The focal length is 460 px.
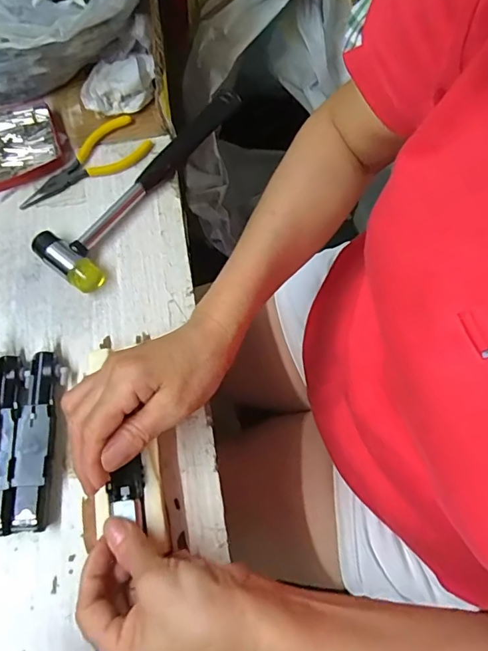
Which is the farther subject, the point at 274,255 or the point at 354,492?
the point at 354,492

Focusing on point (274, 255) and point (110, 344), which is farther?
point (110, 344)

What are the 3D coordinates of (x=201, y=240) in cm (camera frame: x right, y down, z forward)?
(-7.1, -13.8, 72.0)

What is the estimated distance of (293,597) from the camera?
0.887 feet

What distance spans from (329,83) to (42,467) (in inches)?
24.69

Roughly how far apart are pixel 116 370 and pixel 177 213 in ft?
0.591

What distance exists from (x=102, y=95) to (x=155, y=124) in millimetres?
55

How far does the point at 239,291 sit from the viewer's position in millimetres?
313

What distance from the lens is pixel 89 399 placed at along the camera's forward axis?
280mm

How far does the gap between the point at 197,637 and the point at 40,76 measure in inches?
17.41

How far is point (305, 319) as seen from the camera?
1.553ft

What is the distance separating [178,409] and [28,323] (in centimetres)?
17.1

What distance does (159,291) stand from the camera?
376 mm

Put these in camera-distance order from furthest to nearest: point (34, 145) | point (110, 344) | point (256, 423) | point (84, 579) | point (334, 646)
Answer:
point (256, 423) > point (34, 145) > point (110, 344) > point (84, 579) > point (334, 646)

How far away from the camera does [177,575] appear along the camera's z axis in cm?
25.9

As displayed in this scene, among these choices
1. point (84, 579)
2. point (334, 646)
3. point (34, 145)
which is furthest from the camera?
point (34, 145)

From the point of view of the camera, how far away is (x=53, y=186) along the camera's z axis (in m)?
0.395

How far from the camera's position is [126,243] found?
38.6cm

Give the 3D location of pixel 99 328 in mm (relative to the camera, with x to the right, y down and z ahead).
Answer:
(-118, 1, 364)

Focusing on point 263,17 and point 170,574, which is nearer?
point 170,574

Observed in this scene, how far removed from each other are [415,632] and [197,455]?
15.9cm

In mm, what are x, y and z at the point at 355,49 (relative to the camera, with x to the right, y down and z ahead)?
(68, -174, 281)

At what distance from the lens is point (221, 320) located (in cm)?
30.1
